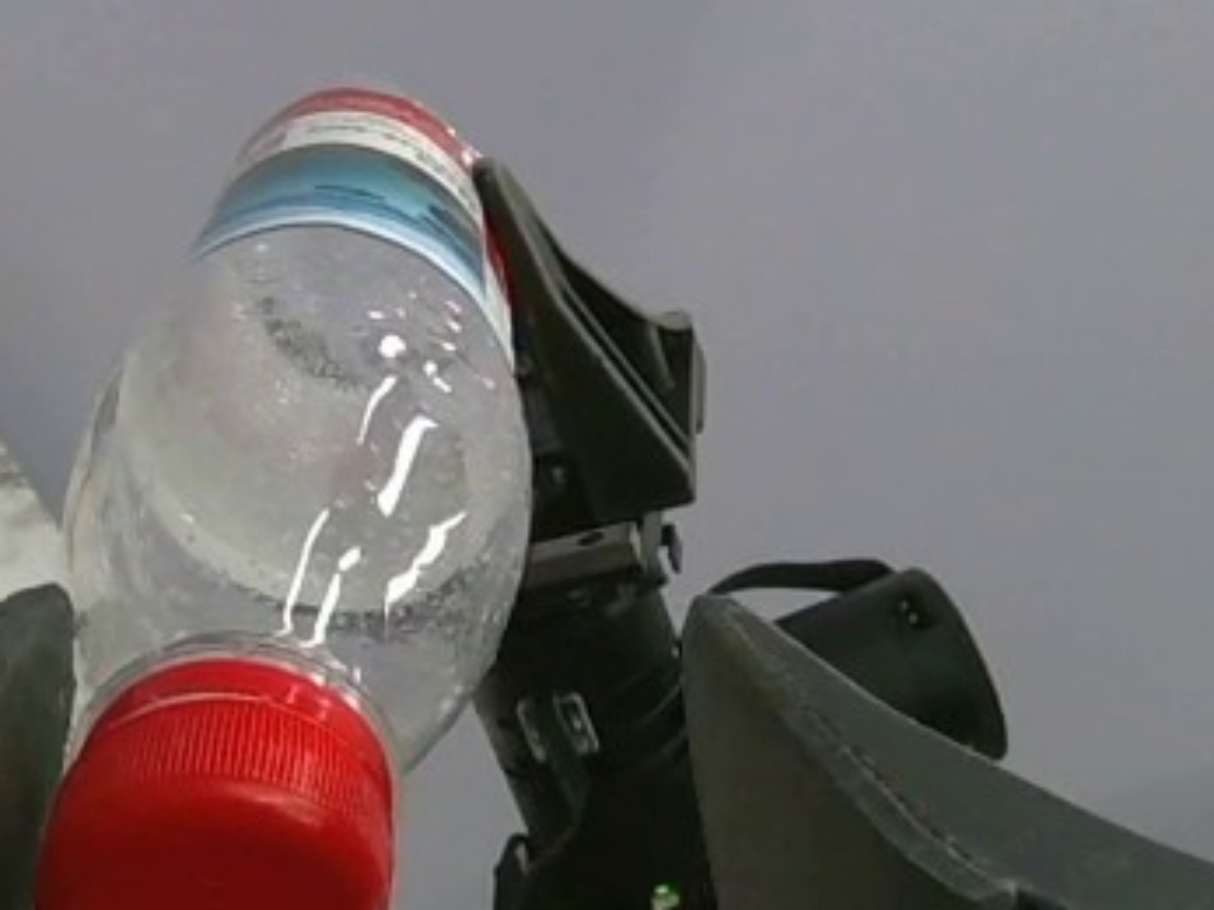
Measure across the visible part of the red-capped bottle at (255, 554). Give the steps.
True span ≈ 5.3 cm
Edge pixels: (71, 485), (494, 644)
Span in pixels = √((494 - 71)² + (644 - 485)²) = 452 px
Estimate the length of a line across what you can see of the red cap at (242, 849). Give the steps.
True span ≈ 2.9 cm
Edge pixels: (49, 822), (388, 871)
Span in pixels = √((388 - 49)² + (871 - 822)²) = 343 px
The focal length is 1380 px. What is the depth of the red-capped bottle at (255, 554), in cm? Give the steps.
Depth = focal length × true span / span in pixels = 1380 × 5.3 / 452 = 16.2 cm
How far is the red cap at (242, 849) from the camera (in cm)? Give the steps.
Depth = focal length × true span / span in pixels = 1380 × 2.9 / 343 = 11.7 cm
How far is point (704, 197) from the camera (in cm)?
73.1
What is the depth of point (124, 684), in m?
0.129
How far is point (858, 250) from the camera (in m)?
0.719
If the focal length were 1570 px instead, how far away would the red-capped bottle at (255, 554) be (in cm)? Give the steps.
Depth = focal length × true span / span in pixels = 1570 × 5.3 / 452 = 18.4 cm
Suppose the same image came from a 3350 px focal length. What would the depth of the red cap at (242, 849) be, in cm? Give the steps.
Depth = focal length × true span / span in pixels = 3350 × 2.9 / 343 = 28.3 cm
